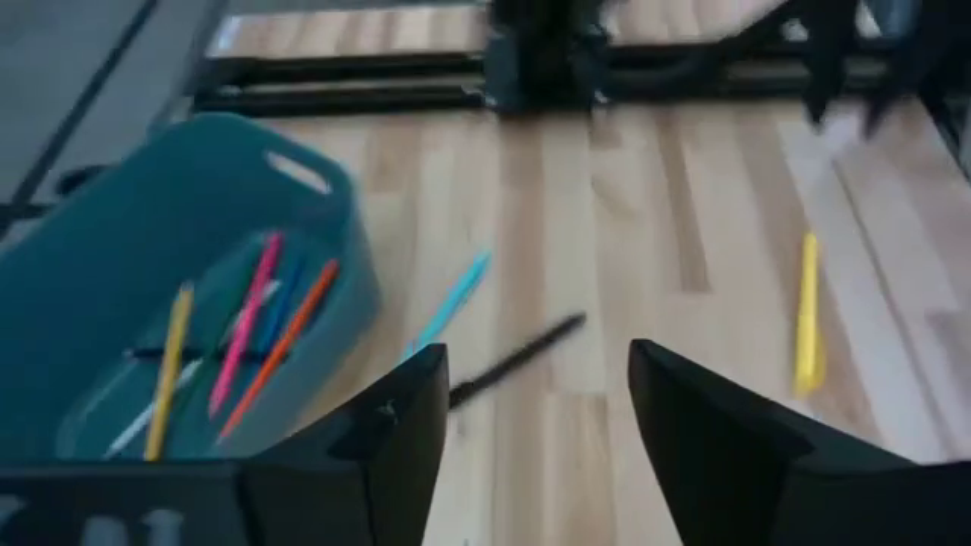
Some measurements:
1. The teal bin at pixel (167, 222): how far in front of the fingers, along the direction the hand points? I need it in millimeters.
approx. 265 mm
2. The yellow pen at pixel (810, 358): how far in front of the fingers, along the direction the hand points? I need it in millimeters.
approx. 211 mm
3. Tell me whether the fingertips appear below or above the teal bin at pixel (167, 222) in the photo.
below
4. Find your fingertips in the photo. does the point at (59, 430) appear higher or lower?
lower
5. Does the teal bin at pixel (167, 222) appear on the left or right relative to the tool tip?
left
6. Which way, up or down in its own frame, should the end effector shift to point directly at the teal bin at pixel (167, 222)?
down
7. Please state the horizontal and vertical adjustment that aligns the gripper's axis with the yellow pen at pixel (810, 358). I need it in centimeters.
right: 21.8 cm / down: 11.8 cm
